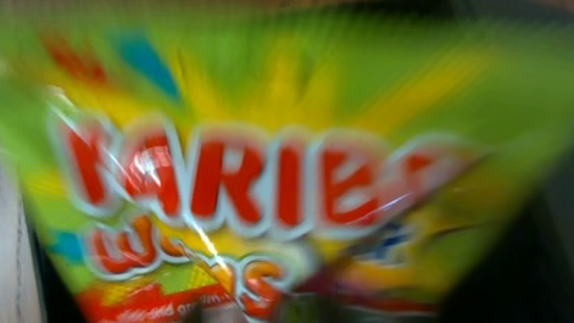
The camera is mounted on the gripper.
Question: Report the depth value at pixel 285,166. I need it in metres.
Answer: 0.107 metres from the camera.

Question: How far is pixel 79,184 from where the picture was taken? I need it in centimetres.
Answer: The camera is 10.2 centimetres from pixel 79,184.

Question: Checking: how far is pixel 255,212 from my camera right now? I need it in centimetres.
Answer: Roughly 10.4 centimetres.

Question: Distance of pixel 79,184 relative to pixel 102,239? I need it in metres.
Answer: It comes to 0.016 metres.

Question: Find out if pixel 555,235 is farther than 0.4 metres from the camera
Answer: no

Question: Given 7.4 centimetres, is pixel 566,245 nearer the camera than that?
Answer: no

